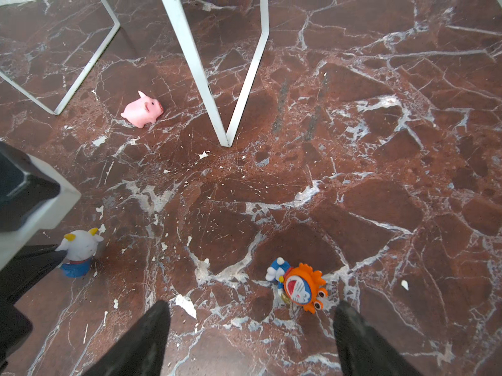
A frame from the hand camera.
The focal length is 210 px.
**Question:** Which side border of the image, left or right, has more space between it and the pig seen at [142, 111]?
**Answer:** right

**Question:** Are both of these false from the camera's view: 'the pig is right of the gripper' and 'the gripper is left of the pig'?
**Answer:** yes

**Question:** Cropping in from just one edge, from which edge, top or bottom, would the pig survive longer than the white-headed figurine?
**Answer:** bottom

